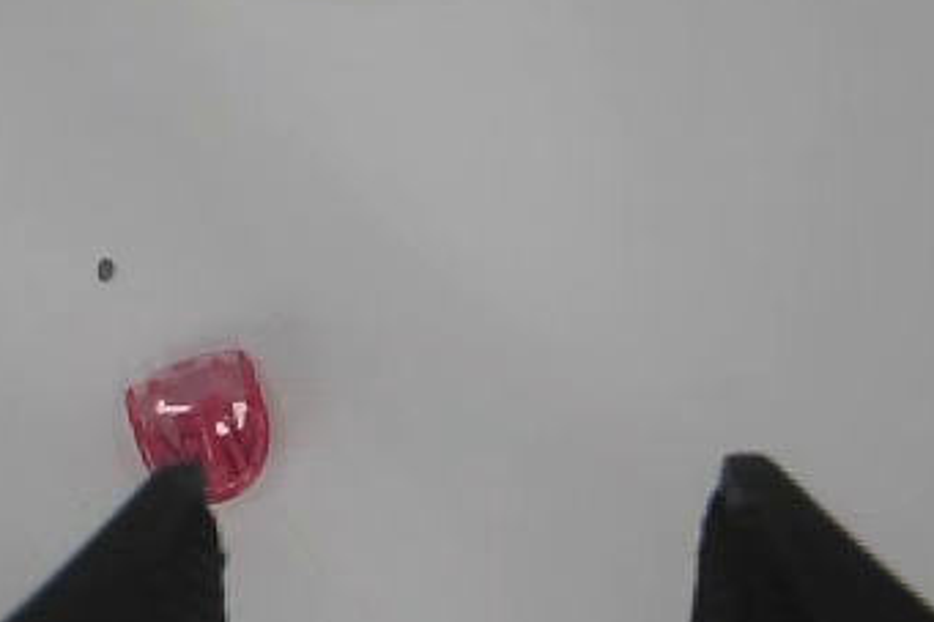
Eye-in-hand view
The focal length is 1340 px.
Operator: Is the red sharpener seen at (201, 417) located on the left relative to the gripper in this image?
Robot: yes
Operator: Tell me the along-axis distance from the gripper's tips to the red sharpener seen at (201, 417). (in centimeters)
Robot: about 22.0 cm
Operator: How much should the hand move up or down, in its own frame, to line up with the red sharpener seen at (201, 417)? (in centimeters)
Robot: 13.3 cm down
